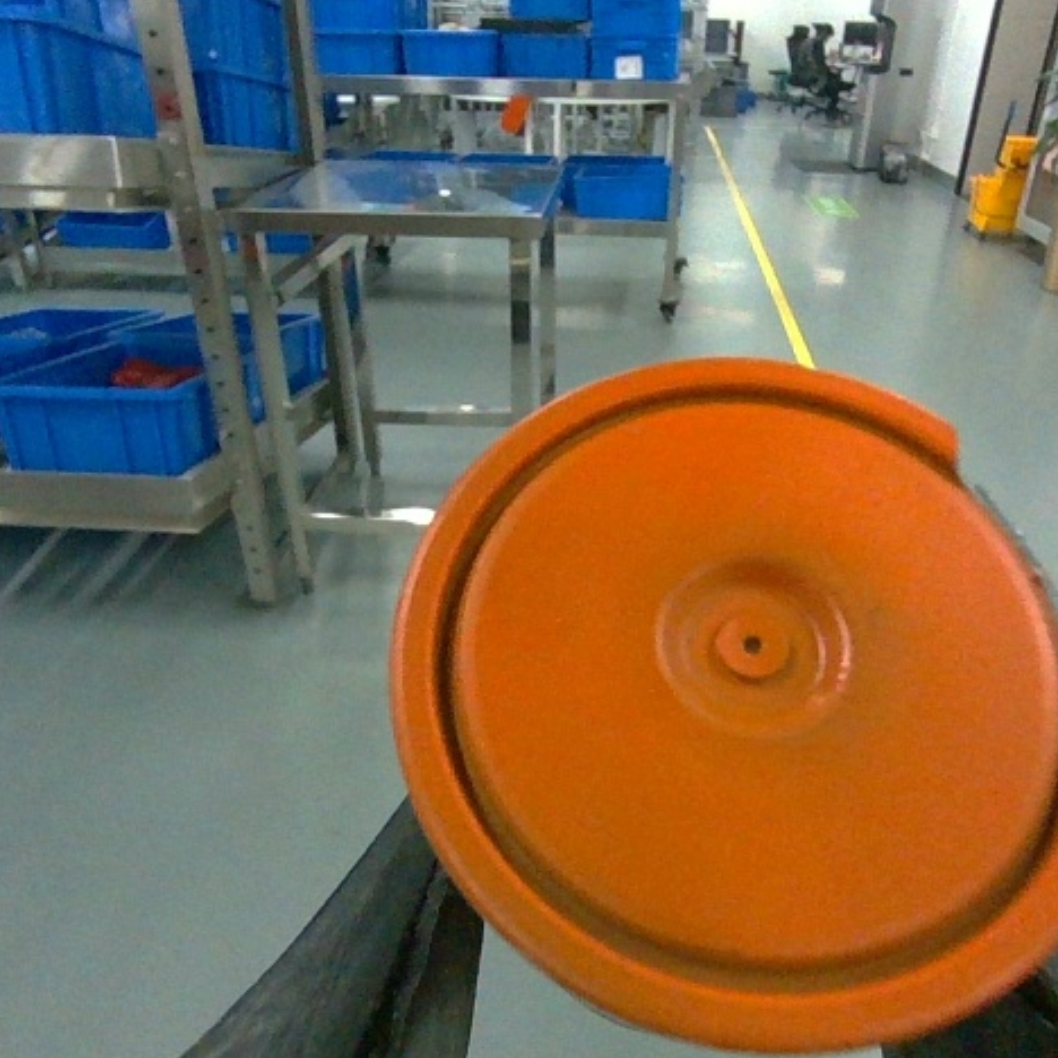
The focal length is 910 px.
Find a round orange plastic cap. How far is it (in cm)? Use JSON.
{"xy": [740, 704], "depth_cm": 6.7}
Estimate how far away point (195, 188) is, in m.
1.442
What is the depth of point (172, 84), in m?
1.365
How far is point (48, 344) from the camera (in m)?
1.971
